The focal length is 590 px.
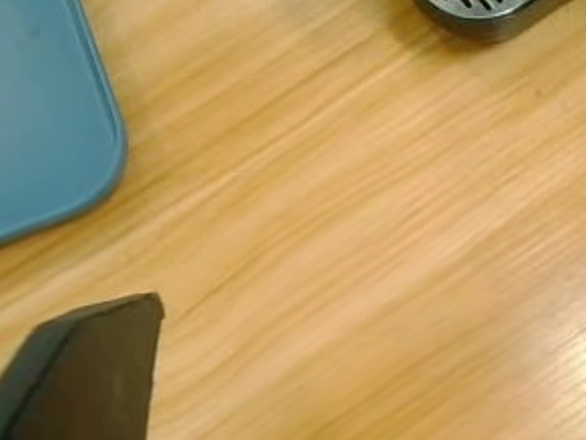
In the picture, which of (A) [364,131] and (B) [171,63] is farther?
(B) [171,63]

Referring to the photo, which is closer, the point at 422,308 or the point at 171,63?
the point at 422,308

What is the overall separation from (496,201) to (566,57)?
0.080 m

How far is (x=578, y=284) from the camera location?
24.8 cm

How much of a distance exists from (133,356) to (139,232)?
0.177 meters

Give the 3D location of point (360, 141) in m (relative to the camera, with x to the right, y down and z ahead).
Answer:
(0.031, -0.035, 0.286)

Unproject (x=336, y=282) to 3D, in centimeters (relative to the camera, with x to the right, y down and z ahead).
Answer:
(1.9, 2.7, 26.4)

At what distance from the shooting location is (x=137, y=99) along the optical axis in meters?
0.308

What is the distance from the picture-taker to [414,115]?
11.29 inches

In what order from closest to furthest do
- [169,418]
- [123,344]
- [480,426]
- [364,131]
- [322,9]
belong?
[123,344] < [480,426] < [169,418] < [364,131] < [322,9]

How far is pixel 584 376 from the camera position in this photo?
23.3 cm

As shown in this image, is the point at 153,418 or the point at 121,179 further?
the point at 121,179

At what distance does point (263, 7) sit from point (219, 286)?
139 millimetres

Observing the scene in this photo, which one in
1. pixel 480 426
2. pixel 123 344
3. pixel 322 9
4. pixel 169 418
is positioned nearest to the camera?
pixel 123 344

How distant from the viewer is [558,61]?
0.940 feet

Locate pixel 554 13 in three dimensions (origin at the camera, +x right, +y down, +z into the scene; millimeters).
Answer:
(126, -98, 296)

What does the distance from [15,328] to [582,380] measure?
249 mm

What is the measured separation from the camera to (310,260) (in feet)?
0.883

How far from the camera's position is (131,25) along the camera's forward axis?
1.058 feet

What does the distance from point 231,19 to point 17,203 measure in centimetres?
13.2

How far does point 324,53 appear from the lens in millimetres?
304

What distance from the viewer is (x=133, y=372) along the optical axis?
4.40 inches

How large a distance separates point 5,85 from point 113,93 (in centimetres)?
5.6
